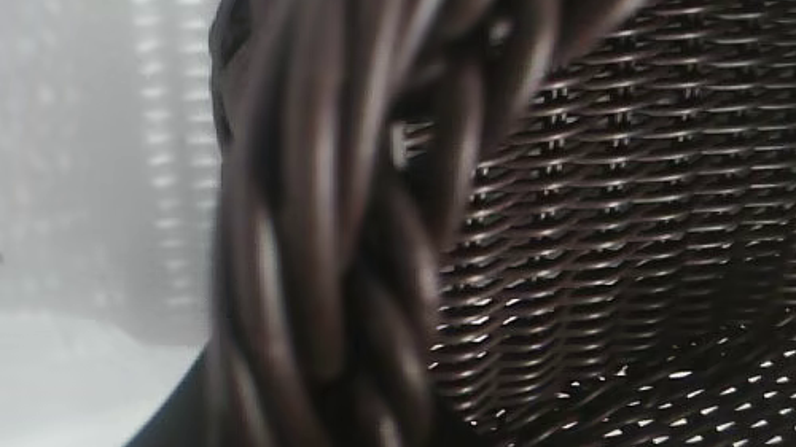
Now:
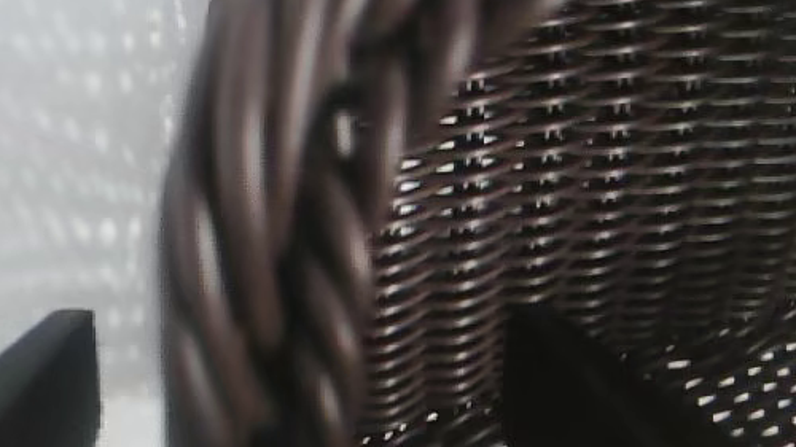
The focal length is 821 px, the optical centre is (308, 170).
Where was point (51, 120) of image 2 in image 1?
[55, 81]
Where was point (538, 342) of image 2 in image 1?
on the gripper
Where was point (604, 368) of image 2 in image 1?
on the gripper
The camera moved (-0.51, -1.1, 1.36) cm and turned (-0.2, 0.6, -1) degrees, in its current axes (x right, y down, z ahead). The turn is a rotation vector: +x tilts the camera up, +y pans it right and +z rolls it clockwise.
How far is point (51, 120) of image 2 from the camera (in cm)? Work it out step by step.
In image 1: (55, 81)
Lens distortion: small
Without the rotation = (55, 81) rotated by (0.2, -0.6, 1) degrees = (47, 73)
Disparity in y = 73 − 120 = -47 px
Pixels from centre = 73 − 170 = -97 px
Depth = (focal length × move down − pixels from centre × move ahead) / disparity = (821 × (-1.1) − (-97) × 1.36) / (-47) = (-903.1 − (-131.92)) / (-47) = -771.18 / (-47) = 16.4 cm
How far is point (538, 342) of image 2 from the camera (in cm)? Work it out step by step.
In image 1: it moves with the camera, so can't triangulate
Depth by eye ≈ 11.6 cm
